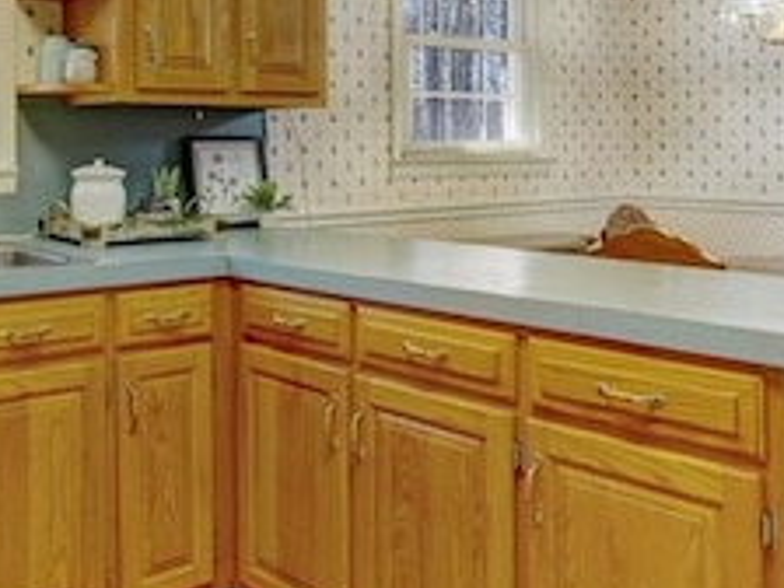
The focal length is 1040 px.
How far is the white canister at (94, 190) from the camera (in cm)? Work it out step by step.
Opposite edges: (98, 158), (98, 231)
Actual size: about 20.8 cm
Size in the image = 231 - 158 = 73 px
Distance = focal length * actual size / size in the image = 1040 * 20.8 / 73 = 296.3 cm
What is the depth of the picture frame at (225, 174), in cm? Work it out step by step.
Opposite edges: (225, 136), (225, 224)
Actual size: about 28.5 cm
Size in the image = 224 - 136 = 88 px
Distance = focal length * actual size / size in the image = 1040 * 28.5 / 88 = 336.8 cm
